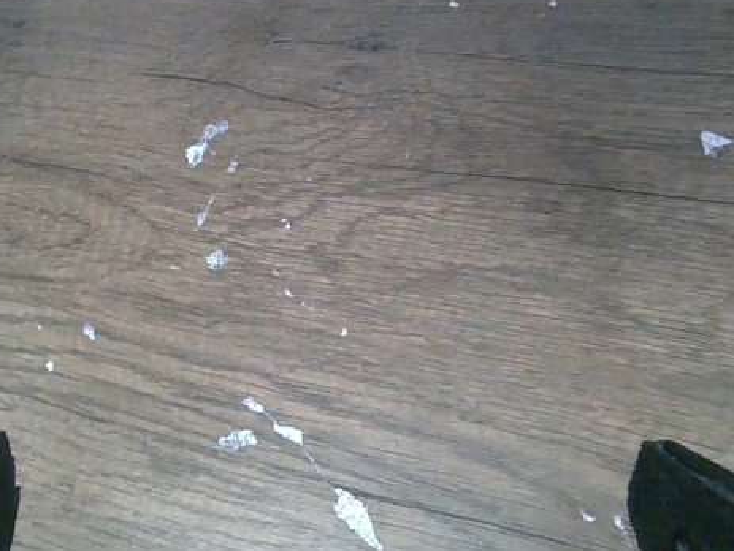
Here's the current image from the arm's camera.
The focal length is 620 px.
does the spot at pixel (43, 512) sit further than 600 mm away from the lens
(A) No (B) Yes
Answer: (A)
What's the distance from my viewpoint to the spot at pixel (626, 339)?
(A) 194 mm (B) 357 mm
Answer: (A)
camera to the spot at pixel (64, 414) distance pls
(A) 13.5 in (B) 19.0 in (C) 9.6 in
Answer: (C)
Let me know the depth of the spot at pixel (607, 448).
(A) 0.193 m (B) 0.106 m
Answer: (A)
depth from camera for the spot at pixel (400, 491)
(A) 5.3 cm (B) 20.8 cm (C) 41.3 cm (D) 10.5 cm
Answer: (B)
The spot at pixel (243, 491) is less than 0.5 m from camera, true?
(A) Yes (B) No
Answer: (A)
